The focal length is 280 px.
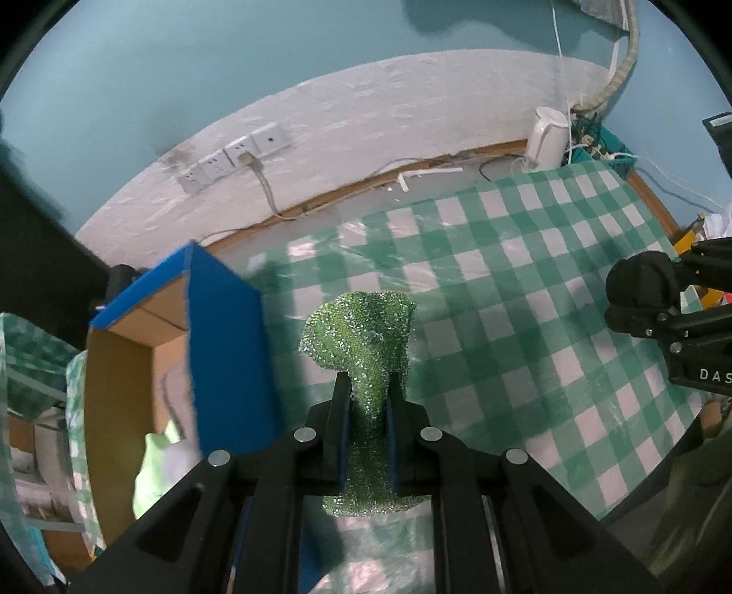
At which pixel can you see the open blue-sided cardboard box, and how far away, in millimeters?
[220, 338], 194 millimeters

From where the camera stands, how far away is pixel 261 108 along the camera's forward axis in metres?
0.54

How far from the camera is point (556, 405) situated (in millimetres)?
208

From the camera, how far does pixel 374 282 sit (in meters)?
0.29

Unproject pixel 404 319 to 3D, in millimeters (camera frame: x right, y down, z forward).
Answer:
(18, 5, 124)

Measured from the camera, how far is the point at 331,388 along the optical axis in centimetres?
24.5

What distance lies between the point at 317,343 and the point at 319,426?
35mm

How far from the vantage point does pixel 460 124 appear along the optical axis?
712 mm

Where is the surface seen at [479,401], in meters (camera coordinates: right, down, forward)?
(0.104, 0.085, 0.228)

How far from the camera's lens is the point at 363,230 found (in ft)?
1.00

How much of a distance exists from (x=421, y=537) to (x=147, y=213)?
1.00m

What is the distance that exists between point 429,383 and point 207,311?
0.20m

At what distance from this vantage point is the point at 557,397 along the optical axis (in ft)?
0.69

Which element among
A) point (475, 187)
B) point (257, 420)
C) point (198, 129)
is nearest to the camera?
point (257, 420)

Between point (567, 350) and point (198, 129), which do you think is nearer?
point (567, 350)

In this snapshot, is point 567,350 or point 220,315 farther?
point 567,350

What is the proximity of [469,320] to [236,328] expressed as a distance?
8.53 inches

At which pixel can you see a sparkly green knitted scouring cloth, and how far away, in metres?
(362, 329), 0.104 metres

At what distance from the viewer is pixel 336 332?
4.22 inches
